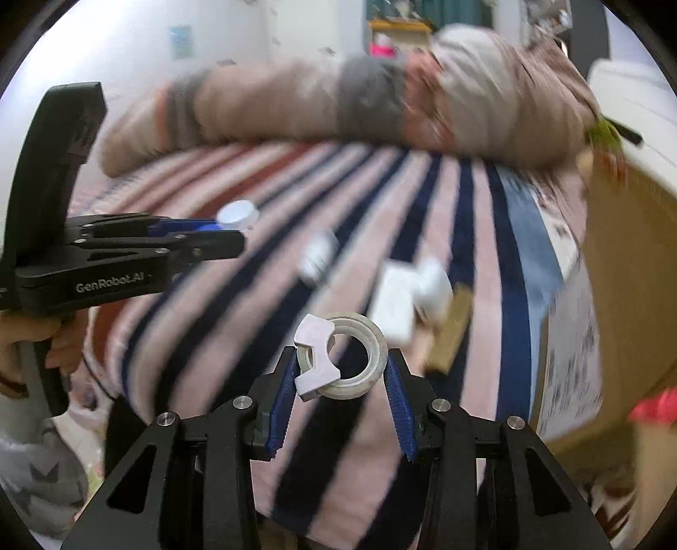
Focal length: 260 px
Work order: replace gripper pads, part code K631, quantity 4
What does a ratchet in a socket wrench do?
It lets the handle swing back without turning the fastener the other way.
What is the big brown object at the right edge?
It is a cardboard box.
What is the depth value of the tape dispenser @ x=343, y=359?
Maybe 7.4 inches.
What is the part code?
The part code is K631.
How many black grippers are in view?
Two grippers.
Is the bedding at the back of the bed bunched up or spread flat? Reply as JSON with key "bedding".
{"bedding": "bunched up"}
